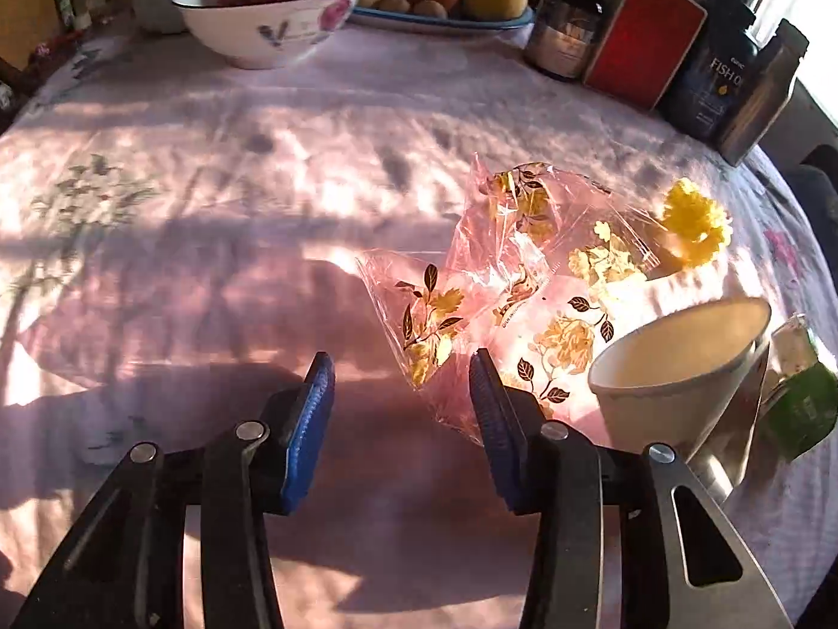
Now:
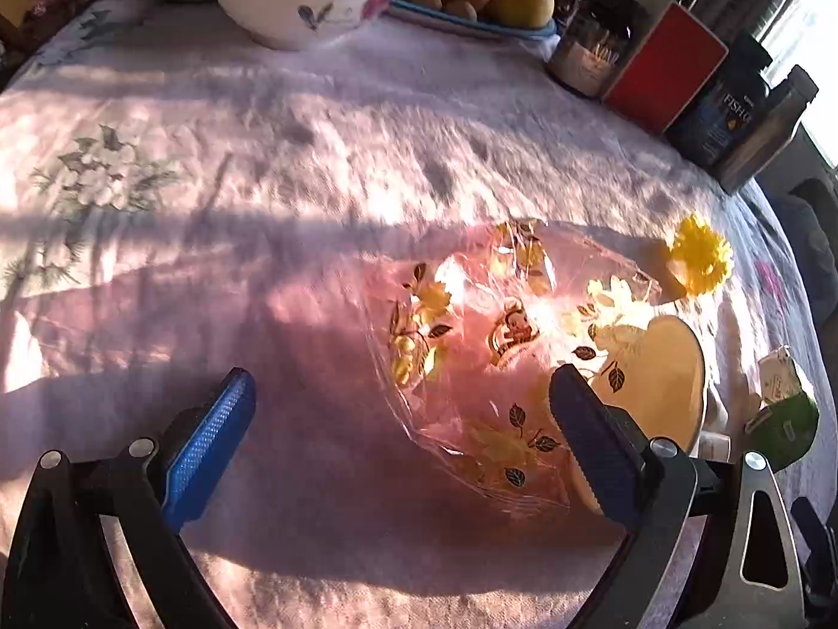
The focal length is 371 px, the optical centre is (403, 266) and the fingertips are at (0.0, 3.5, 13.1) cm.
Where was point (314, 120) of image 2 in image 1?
[276, 129]
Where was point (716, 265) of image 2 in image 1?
[710, 232]
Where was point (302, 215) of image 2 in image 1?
[258, 216]
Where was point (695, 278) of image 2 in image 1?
[689, 249]
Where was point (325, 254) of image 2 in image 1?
[277, 250]
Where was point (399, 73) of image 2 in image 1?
[363, 77]
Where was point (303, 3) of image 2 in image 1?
[261, 23]
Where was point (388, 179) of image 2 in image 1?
[343, 176]
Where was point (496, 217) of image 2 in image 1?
[457, 203]
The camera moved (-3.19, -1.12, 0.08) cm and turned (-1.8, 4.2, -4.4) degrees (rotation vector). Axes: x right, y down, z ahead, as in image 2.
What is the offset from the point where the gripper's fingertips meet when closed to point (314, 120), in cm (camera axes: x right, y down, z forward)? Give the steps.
In image 1: (276, 129)
Lens distortion: too large to triangulate
Estimated depth ≈ 18.3 cm
Right of the camera ≈ -4.7 cm
Down from the camera ≈ -7.8 cm
Offset = (right, down, depth) - fingertips = (-4.7, -7.8, 18.3) - (0.0, 3.5, 13.1) = (-4.7, -11.3, 5.2) cm
Would the fingertips close on that exact spot? no
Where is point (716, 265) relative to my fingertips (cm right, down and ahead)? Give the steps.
In image 1: (710, 232)
Lens distortion: too large to triangulate
Estimated depth ≈ 18.2 cm
Right of the camera ≈ 21.0 cm
Down from the camera ≈ -0.1 cm
Offset = (right, down, depth) - fingertips = (21.0, -0.1, 18.2) - (0.0, 3.5, 13.1) = (21.0, -3.6, 5.1) cm
Would the fingertips close on that exact spot? no
